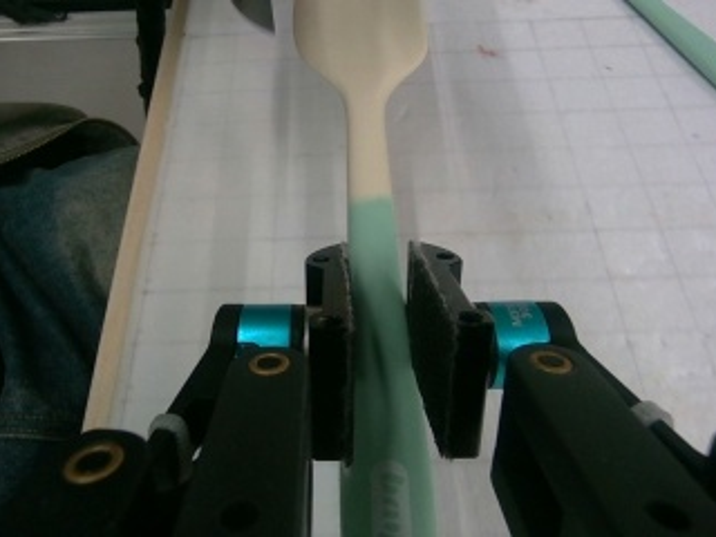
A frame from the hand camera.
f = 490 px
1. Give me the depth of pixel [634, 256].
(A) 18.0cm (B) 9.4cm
A
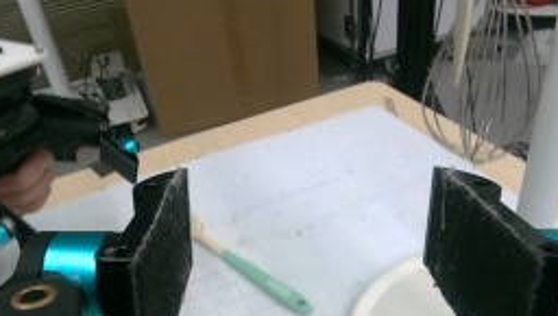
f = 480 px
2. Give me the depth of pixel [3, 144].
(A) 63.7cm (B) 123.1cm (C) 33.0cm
C
